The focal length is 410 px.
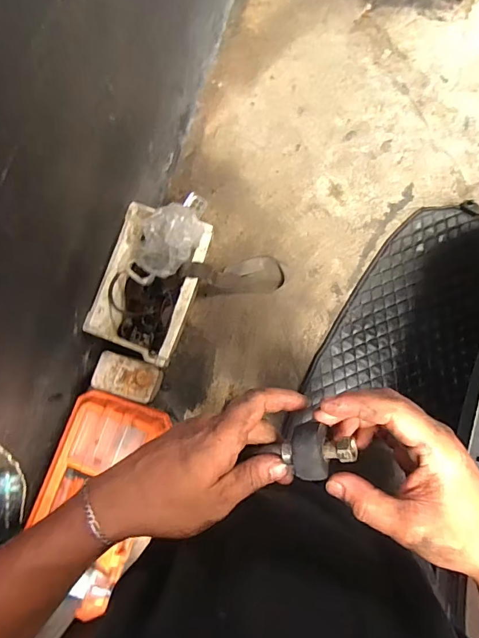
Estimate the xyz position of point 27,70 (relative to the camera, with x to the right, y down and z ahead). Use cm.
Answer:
(-34.4, -40.2, 71.0)

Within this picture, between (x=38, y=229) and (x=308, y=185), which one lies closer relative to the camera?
(x=38, y=229)

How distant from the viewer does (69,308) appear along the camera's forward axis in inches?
42.43

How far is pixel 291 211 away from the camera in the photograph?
4.917 ft

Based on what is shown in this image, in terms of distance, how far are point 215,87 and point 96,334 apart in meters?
1.047

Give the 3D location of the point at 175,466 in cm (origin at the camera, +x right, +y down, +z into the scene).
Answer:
(-4.2, 9.9, 27.1)

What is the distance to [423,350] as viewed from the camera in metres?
1.373

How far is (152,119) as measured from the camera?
123.6 centimetres

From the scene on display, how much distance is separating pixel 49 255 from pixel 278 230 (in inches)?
31.76

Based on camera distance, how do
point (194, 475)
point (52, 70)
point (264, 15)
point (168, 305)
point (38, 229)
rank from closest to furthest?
point (194, 475) < point (52, 70) < point (38, 229) < point (168, 305) < point (264, 15)

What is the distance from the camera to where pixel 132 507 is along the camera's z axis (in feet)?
0.873

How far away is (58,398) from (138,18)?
0.966 meters

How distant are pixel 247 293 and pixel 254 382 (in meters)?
0.309

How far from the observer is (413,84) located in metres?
1.578

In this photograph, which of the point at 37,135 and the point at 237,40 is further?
the point at 237,40

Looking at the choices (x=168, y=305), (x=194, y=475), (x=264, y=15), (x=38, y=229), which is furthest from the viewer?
(x=264, y=15)

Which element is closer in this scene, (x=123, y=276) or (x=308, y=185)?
(x=123, y=276)

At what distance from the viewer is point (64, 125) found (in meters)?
0.852

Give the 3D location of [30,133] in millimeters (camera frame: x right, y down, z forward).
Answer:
(-365, -323, 759)

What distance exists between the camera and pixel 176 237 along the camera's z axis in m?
1.144

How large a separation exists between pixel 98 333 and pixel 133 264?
0.757 ft

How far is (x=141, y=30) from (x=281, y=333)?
0.915 metres

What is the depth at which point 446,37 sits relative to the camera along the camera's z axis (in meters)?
1.612
